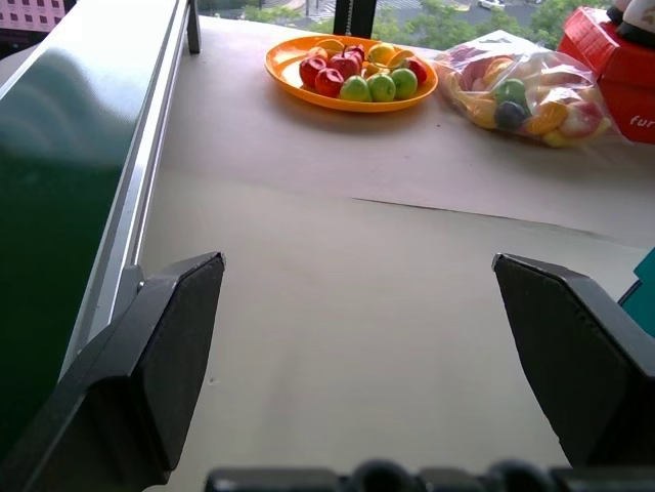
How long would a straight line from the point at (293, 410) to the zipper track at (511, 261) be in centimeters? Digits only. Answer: not in view
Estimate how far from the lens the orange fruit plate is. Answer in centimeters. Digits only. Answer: 42.3
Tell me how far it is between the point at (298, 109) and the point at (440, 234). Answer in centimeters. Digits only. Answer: 20.9
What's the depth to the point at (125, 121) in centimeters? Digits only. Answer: 22.3
